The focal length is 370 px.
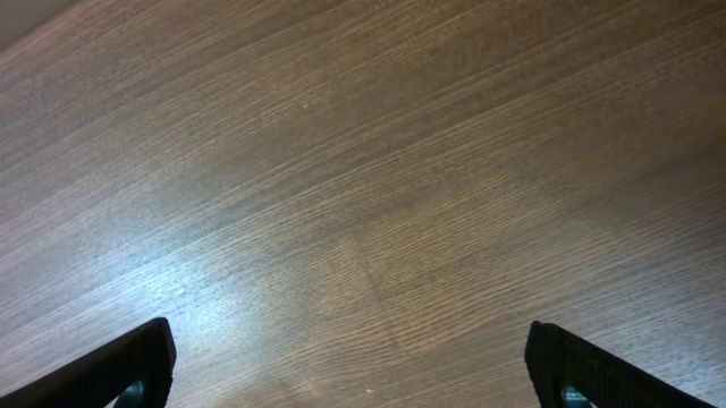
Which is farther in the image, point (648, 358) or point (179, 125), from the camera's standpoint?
point (179, 125)

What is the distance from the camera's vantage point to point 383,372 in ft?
0.912

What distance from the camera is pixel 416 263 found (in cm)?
27.6

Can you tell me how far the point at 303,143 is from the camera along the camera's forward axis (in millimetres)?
290

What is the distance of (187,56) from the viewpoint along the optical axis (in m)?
0.306

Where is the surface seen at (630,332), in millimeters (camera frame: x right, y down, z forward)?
(189, 91, 254)

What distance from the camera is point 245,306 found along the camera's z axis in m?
0.295

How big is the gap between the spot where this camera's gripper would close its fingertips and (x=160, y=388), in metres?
0.049

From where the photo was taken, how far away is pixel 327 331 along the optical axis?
11.21 inches

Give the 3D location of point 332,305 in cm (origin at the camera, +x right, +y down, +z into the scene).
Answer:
(-2.1, 8.0, 28.5)

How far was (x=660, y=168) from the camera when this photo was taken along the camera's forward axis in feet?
0.829

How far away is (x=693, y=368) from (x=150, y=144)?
0.439 metres

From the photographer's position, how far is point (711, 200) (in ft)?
0.813

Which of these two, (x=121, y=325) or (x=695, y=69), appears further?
(x=121, y=325)

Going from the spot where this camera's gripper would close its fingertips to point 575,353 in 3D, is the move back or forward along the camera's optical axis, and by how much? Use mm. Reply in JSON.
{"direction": "back", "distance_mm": 18}

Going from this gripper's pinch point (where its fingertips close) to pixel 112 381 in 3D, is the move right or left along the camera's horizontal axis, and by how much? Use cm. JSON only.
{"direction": "left", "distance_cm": 4.7}

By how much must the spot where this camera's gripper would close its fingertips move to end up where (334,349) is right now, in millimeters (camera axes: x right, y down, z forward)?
(-20, 79, 189)

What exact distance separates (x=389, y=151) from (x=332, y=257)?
0.093 metres

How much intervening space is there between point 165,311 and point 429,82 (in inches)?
11.12

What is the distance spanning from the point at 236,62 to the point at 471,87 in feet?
0.616

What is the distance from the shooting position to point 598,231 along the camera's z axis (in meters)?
0.258

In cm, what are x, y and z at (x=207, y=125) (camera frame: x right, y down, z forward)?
(-12.6, -6.4, 30.2)

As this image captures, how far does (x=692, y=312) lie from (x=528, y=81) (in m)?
0.195

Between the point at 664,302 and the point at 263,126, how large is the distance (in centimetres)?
31.8
